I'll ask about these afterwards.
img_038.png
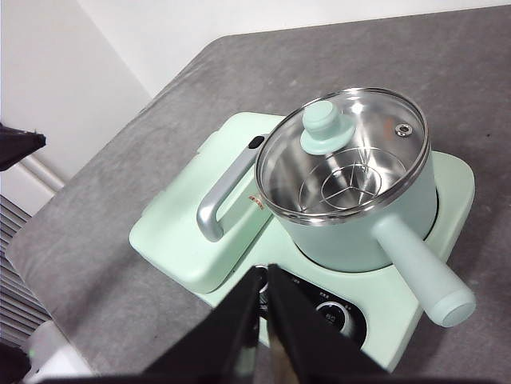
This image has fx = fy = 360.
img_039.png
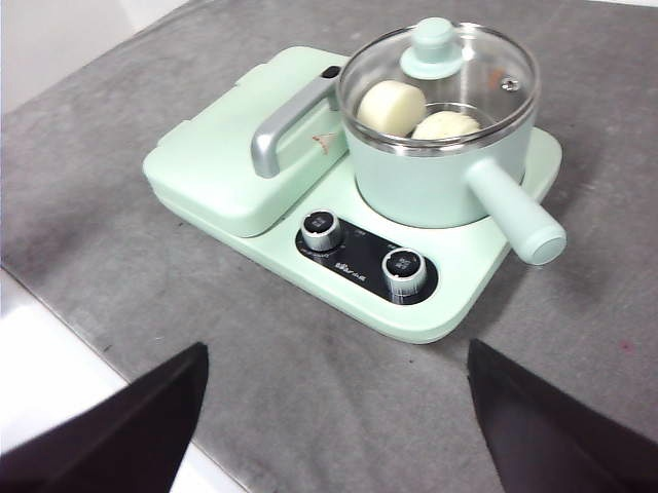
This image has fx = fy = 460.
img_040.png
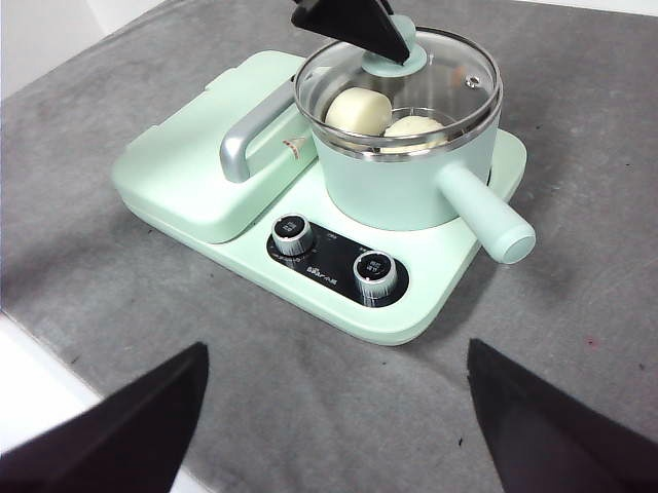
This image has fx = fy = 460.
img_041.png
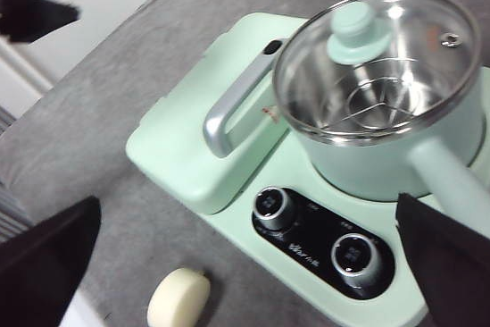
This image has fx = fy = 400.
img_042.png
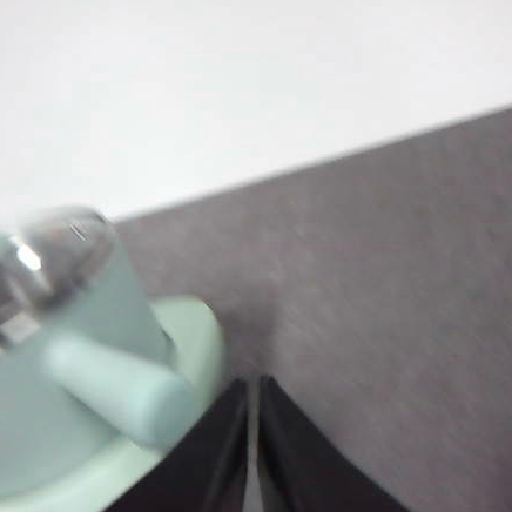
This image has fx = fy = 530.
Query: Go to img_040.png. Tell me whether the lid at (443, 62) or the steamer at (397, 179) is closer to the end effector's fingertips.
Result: The steamer
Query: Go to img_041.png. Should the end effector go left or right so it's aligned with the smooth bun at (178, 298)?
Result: Left
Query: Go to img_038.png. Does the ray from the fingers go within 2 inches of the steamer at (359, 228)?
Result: No
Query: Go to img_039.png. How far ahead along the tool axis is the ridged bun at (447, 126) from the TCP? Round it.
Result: ~11 inches
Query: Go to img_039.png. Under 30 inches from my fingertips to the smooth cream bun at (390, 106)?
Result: Yes
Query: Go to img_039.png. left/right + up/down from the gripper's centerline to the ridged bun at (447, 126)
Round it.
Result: 3 inches to the right / 1 inch up
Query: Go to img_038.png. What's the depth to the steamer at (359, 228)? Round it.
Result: ~11 inches
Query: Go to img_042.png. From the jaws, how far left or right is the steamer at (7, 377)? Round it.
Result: 4 inches to the left
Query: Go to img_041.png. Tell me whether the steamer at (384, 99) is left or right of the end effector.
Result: Right
